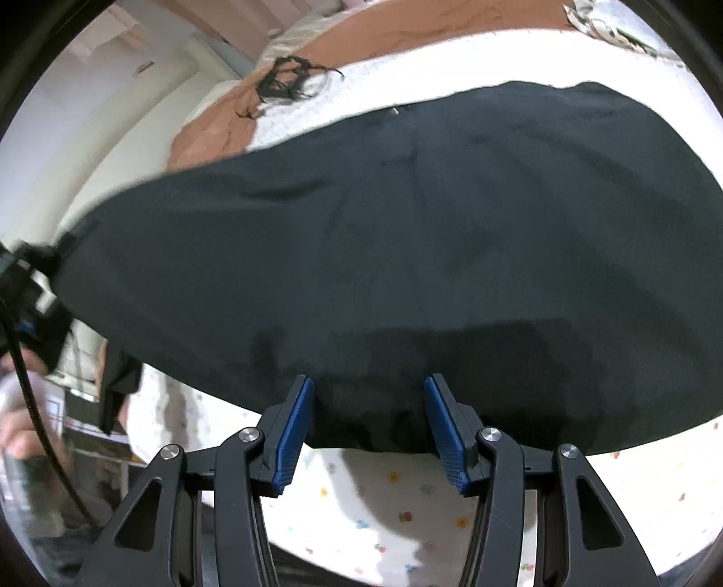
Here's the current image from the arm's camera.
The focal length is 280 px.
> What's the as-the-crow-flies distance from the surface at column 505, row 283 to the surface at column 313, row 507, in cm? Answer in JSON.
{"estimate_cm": 17.9}
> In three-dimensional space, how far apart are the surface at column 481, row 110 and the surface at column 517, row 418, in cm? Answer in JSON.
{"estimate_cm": 26.1}
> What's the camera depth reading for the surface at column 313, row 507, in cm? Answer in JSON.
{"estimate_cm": 14.9}
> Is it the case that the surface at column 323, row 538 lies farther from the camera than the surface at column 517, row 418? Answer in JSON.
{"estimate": true}
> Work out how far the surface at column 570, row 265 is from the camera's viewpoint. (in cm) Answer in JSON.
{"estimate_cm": 12.2}
